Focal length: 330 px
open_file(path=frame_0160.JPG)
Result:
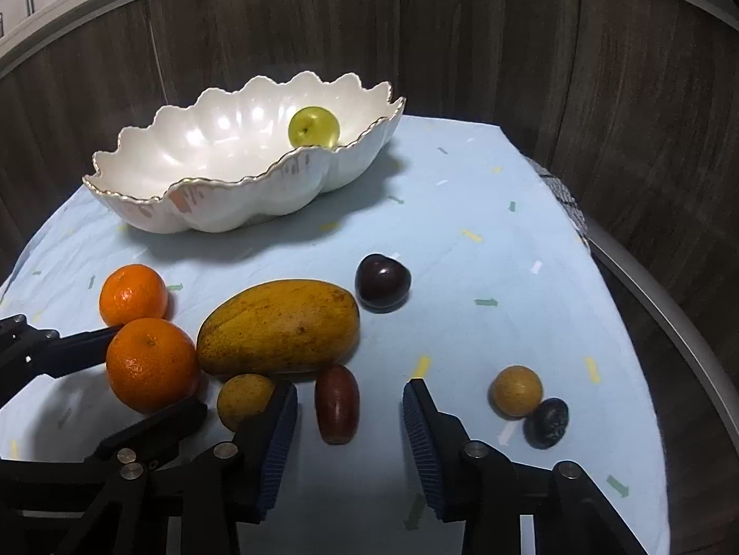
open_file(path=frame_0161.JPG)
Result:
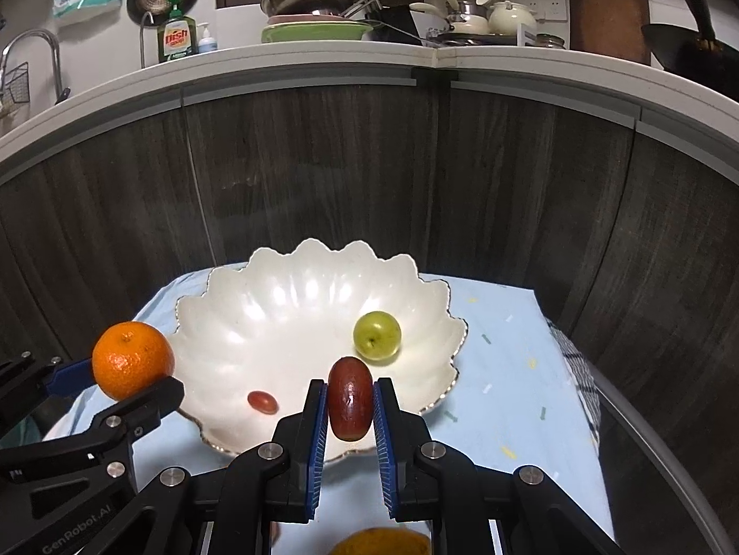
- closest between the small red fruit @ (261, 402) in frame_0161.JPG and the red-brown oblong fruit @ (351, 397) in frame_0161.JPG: the red-brown oblong fruit
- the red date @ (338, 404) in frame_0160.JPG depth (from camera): 12.3 cm
